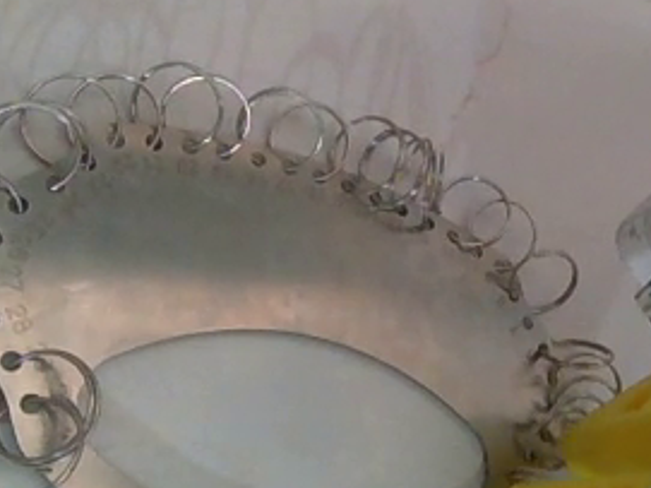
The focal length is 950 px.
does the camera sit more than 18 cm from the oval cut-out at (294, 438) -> Yes
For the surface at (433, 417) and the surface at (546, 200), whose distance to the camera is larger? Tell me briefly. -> The surface at (546, 200) is more distant.
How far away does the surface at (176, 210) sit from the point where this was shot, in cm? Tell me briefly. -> 24.3 cm.
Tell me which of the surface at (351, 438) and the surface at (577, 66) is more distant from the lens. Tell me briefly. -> The surface at (577, 66), I'd say.
